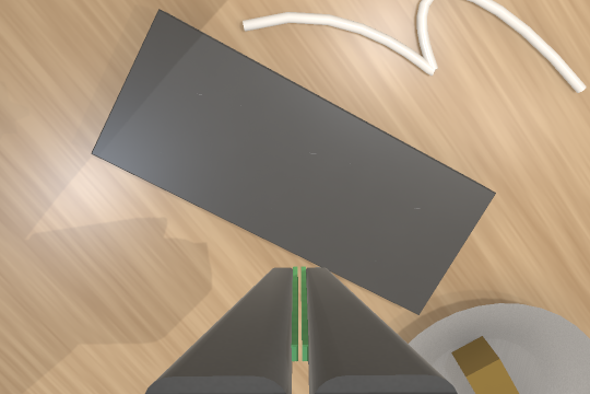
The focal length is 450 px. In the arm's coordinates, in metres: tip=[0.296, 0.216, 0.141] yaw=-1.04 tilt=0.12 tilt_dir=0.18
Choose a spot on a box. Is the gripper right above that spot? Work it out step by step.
Box: pixel (288, 165)
Spot straight below the gripper: (287, 155)
Offset right in the image ≈ 0.001 m
Offset up in the image ≈ -0.006 m
Image right, in the arm's axes = (cos(yaw), sin(yaw)) = (cos(-1.04), sin(-1.04)) = (0.506, -0.862)
Image up, in the arm's axes = (-sin(yaw), cos(yaw)) = (0.862, 0.506)
Move = offset right · image right + offset up · image up = 0.001 · (0.506, -0.862) + (-0.006) · (0.862, 0.506) = (-0.005, -0.004) m
Goal = tip + move = (0.296, 0.216) + (-0.005, -0.004) = (0.291, 0.212) m
Distance to move = √((-0.005)² + (-0.004)²) = 0.006 m
Lined up (within 0.02 m)? 0.006 < 0.02, so yes
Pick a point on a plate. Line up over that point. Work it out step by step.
Plate: pixel (524, 350)
Spot straight below the gripper: (287, 155)
Offset right in the image ≈ 0.175 m
Offset up in the image ≈ -0.155 m
Image right, in the arm's axes = (cos(yaw), sin(yaw)) = (cos(-1.04), sin(-1.04)) = (0.506, -0.862)
Image up, in the arm's axes = (-sin(yaw), cos(yaw)) = (0.862, 0.506)
Move = offset right · image right + offset up · image up = 0.175 · (0.506, -0.862) + (-0.155) · (0.862, 0.506) = (-0.045, -0.229) m
Goal = tip + move = (0.296, 0.216) + (-0.045, -0.229) = (0.251, -0.013) m
Distance to move = √((-0.045)² + (-0.229)²) = 0.233 m
Lined up before the move (within 0.02 m)? 0.233 ≥ 0.02, so no
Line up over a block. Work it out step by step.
Block: pixel (486, 374)
Spot straight below the gripper: (287, 155)
Offset right in the image ≈ 0.132 m
Offset up in the image ≈ -0.152 m
Image right, in the arm's axes = (cos(yaw), sin(yaw)) = (cos(-1.04), sin(-1.04)) = (0.506, -0.862)
Image up, in the arm's axes = (-sin(yaw), cos(yaw)) = (0.862, 0.506)
Move = offset right · image right + offset up · image up = 0.132 · (0.506, -0.862) + (-0.152) · (0.862, 0.506) = (-0.064, -0.191) m
Goal = tip + move = (0.296, 0.216) + (-0.064, -0.191) = (0.232, 0.025) m
Distance to move = √((-0.064)² + (-0.191)²) = 0.201 m
Lined up before the move (within 0.02 m)? 0.201 ≥ 0.02, so no
